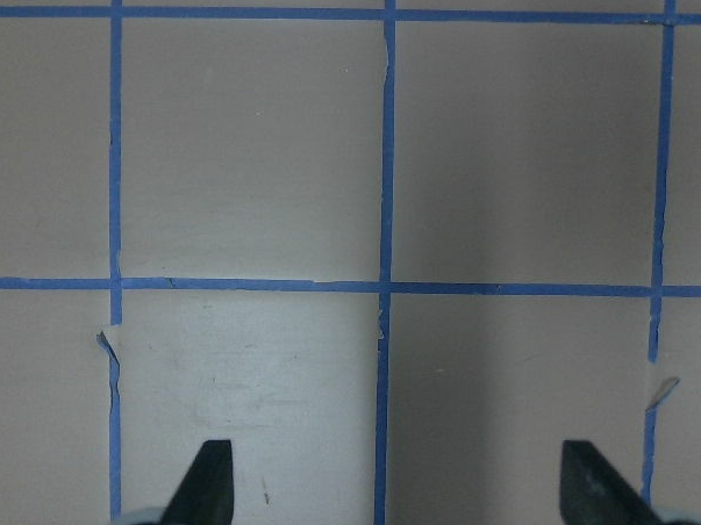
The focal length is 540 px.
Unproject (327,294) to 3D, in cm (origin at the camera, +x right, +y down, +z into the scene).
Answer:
(-2.1, 2.8, 47.9)

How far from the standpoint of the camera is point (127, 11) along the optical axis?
18.36 inches

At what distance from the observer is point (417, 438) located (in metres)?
0.49

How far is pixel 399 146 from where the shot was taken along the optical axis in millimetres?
470

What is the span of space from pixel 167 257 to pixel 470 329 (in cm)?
27.7

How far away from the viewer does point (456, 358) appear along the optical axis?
48.2 centimetres

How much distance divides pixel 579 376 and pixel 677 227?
158mm

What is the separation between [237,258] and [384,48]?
22.4 cm

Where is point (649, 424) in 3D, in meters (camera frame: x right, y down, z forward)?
(0.269, 0.146, 0.483)

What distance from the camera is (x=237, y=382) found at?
1.592ft

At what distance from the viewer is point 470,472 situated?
1.601 ft

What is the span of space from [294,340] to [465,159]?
0.22 meters

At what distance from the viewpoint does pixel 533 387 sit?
19.00 inches

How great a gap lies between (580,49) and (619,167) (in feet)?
0.36

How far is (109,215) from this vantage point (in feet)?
1.57

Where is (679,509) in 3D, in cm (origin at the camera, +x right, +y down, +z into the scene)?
(30.0, 22.5, 48.8)

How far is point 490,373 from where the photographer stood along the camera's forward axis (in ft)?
1.58

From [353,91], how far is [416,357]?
24.2cm
